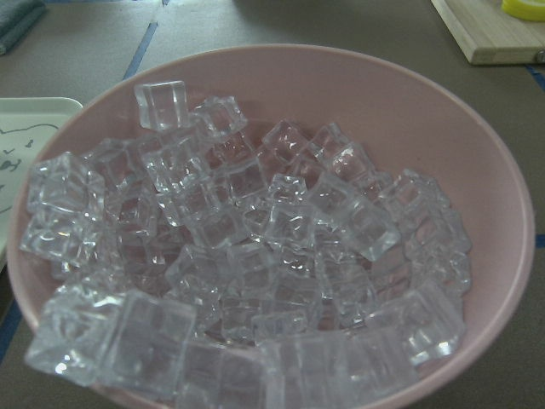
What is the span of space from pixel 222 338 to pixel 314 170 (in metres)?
0.105

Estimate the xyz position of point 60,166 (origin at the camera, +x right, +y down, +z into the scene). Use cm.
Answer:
(-8.5, -1.6, 15.8)

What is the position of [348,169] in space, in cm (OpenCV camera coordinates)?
(4.2, -2.0, 22.0)

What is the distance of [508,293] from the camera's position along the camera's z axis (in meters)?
0.127

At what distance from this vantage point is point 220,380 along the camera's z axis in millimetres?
109

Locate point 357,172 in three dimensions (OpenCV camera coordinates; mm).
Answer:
(46, -19, 218)

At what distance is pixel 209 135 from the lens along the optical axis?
0.746ft

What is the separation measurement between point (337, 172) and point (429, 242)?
0.066 m

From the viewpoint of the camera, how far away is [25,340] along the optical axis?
215 mm

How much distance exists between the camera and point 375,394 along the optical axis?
112 millimetres

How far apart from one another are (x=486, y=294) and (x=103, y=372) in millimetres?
125

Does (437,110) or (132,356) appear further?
(437,110)

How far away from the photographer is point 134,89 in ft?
0.684

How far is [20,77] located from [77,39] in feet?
0.281

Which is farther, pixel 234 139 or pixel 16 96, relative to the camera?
pixel 16 96

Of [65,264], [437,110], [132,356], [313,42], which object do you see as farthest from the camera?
[313,42]

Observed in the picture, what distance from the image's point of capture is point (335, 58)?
0.220 metres

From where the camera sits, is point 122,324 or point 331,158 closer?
point 122,324

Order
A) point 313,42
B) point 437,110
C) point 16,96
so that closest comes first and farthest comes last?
point 437,110 → point 16,96 → point 313,42

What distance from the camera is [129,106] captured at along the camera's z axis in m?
0.208

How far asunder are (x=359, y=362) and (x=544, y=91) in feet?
1.166

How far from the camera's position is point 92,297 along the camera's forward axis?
110 mm

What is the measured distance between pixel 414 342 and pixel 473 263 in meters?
0.048
